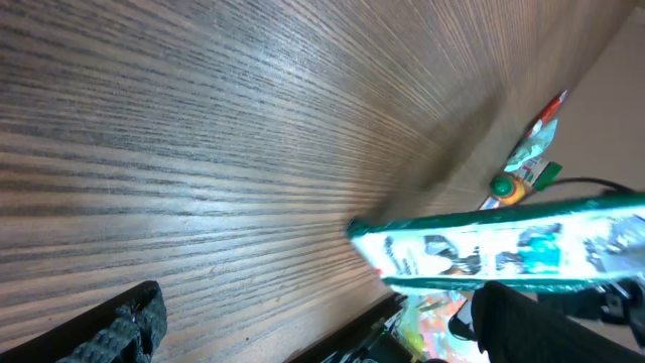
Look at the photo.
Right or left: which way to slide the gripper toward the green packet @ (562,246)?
right
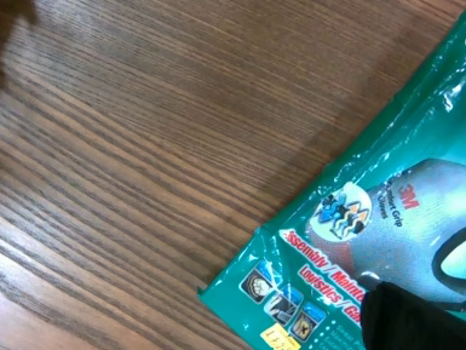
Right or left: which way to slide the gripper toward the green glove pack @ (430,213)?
right
